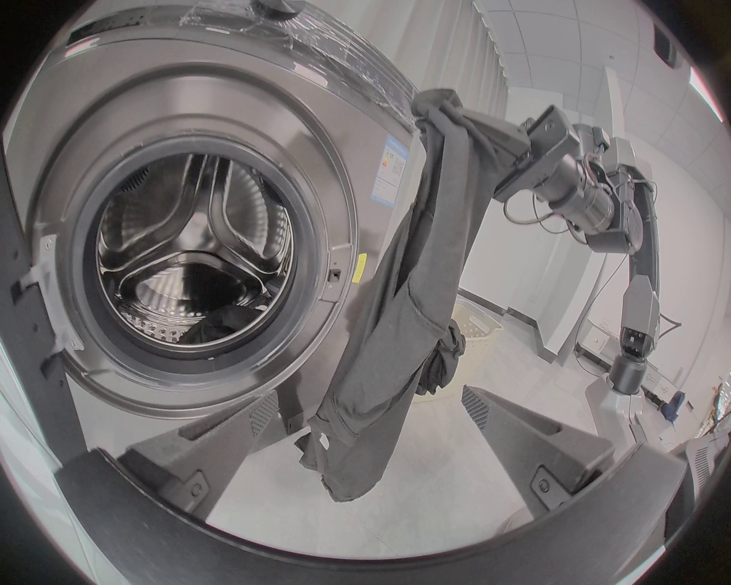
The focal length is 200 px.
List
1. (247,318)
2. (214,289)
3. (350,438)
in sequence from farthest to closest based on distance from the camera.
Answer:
(214,289) > (247,318) > (350,438)

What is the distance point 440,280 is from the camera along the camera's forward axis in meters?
0.12

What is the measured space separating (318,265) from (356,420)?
213 mm

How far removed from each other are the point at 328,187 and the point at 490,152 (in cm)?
19.7

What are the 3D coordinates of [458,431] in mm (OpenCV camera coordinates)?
(335, 504, 581)

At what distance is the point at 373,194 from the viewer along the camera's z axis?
29.7 cm

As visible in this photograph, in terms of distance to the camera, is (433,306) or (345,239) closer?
(433,306)

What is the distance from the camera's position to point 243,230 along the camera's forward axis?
0.44 m

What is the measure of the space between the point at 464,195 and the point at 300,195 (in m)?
0.19

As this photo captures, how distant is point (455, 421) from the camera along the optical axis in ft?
2.04

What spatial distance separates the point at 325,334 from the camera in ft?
1.19

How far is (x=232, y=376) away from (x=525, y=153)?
1.464 feet

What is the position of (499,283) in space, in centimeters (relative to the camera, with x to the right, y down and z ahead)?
(162.6, -9.9, 211.4)

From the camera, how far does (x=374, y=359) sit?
0.15 metres

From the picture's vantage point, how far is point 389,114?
0.24 m

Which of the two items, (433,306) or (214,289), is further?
(214,289)

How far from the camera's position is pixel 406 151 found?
0.30 metres

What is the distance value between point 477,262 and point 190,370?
2629 mm

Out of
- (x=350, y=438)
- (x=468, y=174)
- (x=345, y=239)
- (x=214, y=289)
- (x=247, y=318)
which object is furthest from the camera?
(x=214, y=289)

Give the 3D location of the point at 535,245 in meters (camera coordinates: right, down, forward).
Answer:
(1.951, -0.532, 1.802)

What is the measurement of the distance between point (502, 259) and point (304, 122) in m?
2.53

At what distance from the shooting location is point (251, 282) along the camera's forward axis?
1.698 ft
